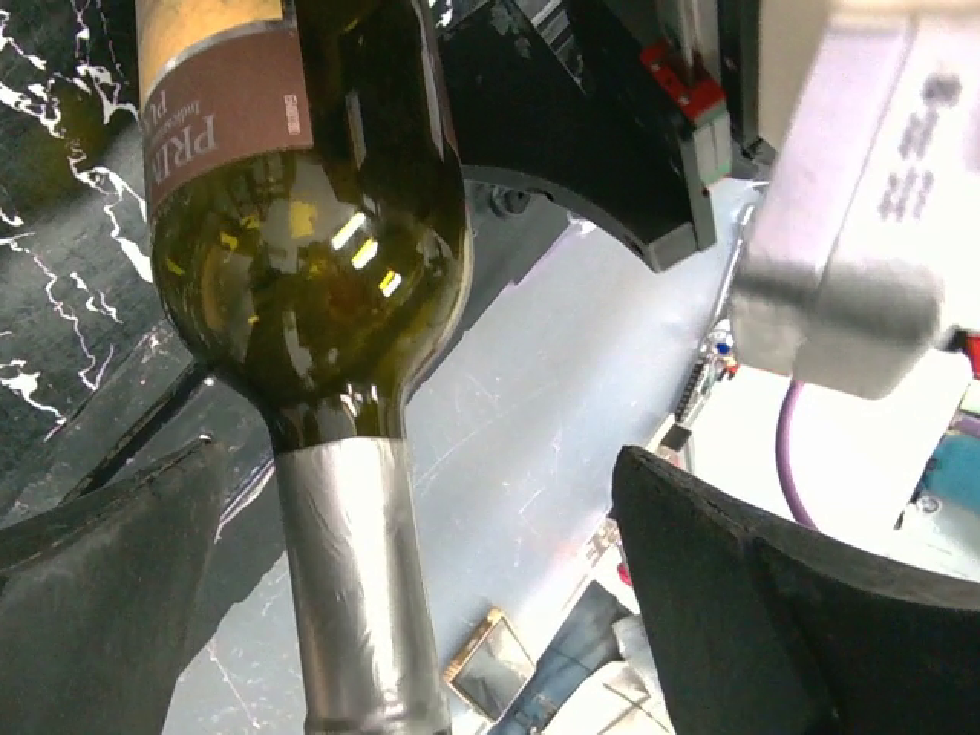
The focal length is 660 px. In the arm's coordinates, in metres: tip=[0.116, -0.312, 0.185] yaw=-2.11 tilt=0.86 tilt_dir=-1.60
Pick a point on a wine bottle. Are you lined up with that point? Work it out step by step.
Wine bottle: at (305, 184)
Going straight down, the gripper lands at: (105, 271)
Offset right in the image ≈ -0.013 m (measured in the arm's xy plane; from this camera angle, the point appears right of the landing spot)
Offset up in the image ≈ 0.060 m
Image right, in the arm's axes = (cos(yaw), sin(yaw)) = (cos(-2.11), sin(-2.11)) = (-0.513, -0.858)
Image up, in the arm's axes = (-sin(yaw), cos(yaw)) = (0.858, -0.513)
Move = offset right × image right + offset up × image up = -0.013 × (-0.513, -0.858) + 0.060 × (0.858, -0.513) = (0.058, -0.020) m
Target = tip + move = (0.116, -0.312) + (0.058, -0.020) = (0.174, -0.332) m
Length of the move = √(0.058² + (-0.020)²) = 0.061 m
Lined up (within 0.02 m)? 0.061 ≥ 0.02, so no
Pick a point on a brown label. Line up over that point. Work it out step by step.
Brown label: at (224, 114)
Going straight down, the gripper lands at: (105, 271)
Offset right in the image ≈ -0.018 m (measured in the arm's xy plane; from this camera angle, the point appears right of the landing spot)
Offset up in the image ≈ 0.071 m
Image right, in the arm's axes = (cos(yaw), sin(yaw)) = (cos(-2.11), sin(-2.11)) = (-0.513, -0.858)
Image up, in the arm's axes = (-sin(yaw), cos(yaw)) = (0.858, -0.513)
Move = offset right × image right + offset up × image up = -0.018 × (-0.513, -0.858) + 0.071 × (0.858, -0.513) = (0.070, -0.021) m
Target = tip + move = (0.116, -0.312) + (0.070, -0.021) = (0.186, -0.333) m
Length of the move = √(0.070² + (-0.021)²) = 0.073 m
Lined up to begin with (within 0.02 m)? 0.073 ≥ 0.02, so no
